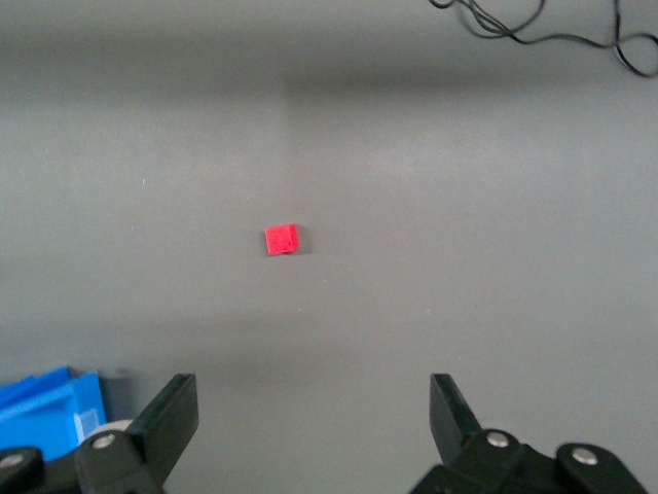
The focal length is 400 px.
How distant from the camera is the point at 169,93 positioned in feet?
1.85

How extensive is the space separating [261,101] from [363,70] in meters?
0.15

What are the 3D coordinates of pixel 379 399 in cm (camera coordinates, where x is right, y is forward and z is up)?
(7.3, 60.3, -23.0)

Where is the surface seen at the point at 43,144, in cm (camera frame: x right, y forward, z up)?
(-42.3, 57.8, 15.3)

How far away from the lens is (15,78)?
0.57m

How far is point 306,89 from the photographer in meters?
0.56

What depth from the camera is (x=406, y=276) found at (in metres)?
0.58

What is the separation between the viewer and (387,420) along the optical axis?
0.61 m

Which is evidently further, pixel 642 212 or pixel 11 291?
pixel 11 291

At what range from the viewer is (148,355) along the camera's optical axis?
1.995 ft

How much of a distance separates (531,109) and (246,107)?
39.9cm

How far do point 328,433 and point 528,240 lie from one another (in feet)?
1.37

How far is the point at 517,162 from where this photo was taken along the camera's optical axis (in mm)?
558

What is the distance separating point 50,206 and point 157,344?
0.26 metres

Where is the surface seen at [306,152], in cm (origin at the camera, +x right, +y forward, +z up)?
(-3.5, 56.6, 13.6)

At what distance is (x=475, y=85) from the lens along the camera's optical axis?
0.55 m

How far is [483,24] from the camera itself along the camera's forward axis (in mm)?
539

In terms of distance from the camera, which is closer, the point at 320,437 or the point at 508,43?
the point at 508,43

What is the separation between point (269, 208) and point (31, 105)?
0.38 meters

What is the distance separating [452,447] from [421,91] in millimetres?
522

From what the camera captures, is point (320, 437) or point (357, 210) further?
point (320, 437)
